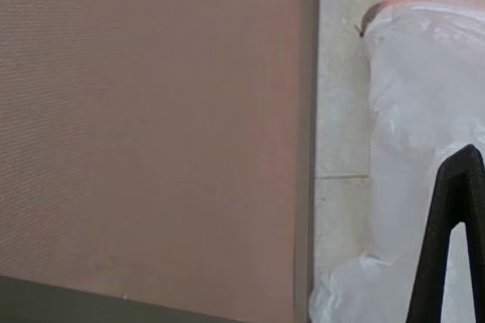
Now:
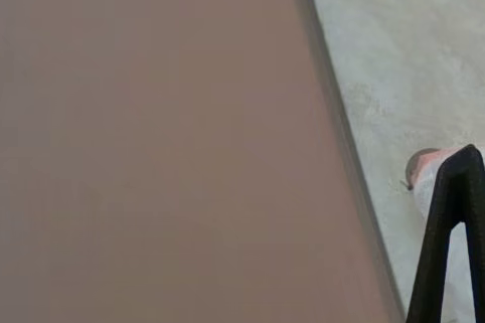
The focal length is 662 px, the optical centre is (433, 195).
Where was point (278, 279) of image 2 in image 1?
out of view
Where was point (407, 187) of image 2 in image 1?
[359, 32]
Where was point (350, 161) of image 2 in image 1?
out of view
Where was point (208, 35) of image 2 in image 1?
out of view
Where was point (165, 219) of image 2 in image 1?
out of view
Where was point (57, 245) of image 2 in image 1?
out of view
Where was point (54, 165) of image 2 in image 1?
out of view
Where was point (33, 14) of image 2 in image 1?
out of view
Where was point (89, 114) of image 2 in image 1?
out of view
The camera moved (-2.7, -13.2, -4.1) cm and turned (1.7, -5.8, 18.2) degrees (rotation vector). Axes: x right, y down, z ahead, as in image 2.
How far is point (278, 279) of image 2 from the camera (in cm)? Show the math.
In image 1: out of view, so can't triangulate
Depth ≈ 48.1 cm
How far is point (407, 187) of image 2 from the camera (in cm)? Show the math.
In image 1: (359, 32)
Lens distortion: small
With the camera's turn undone = (359, 32) rotated by (-1.7, 5.8, -18.2) degrees = (382, 74)
Shift in y = 74 - 187 = -113 px
Pixels from centre = 74 - 195 = -121 px
Depth = (focal length · move down - pixels from centre · move ahead) / shift = (662 · (-13.2) - (-121) · (-4.1)) / (-113) = (-8738.4 - 496.1) / (-113) = -9234.5 / (-113) = 81.7 cm
